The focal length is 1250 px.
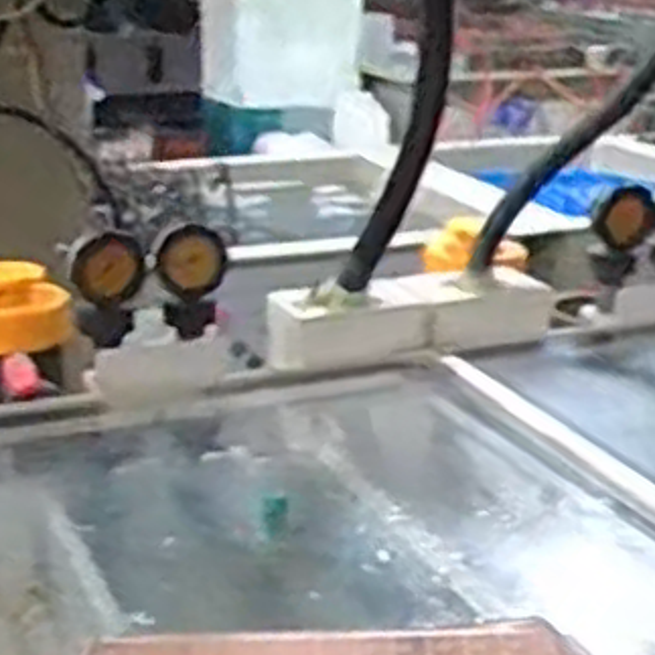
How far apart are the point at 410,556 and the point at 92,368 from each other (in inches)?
19.95

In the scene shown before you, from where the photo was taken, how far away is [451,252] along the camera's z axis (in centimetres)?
174.9

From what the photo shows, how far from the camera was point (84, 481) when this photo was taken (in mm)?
1180

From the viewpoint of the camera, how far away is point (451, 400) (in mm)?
1353

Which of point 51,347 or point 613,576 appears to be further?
point 51,347

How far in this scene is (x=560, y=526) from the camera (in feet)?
3.310

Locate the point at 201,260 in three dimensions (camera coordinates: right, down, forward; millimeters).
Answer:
(-130, -68, 1315)

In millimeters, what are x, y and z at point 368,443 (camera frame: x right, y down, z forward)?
(45, 127, 1369)

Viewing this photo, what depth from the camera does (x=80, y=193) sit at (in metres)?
2.485

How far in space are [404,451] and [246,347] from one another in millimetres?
207

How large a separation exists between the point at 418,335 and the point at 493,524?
1.345ft

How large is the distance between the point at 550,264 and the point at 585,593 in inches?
81.74

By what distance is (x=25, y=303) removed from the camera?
1481mm

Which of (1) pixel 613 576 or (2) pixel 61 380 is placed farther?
(2) pixel 61 380

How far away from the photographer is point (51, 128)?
2.345 meters

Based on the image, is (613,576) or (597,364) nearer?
(613,576)

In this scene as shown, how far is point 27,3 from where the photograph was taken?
2168 mm

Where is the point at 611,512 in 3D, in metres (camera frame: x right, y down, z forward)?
(0.240, 0.156, 1.049)

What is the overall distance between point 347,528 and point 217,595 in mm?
122

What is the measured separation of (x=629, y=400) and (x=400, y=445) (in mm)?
249

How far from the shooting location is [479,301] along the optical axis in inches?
56.83
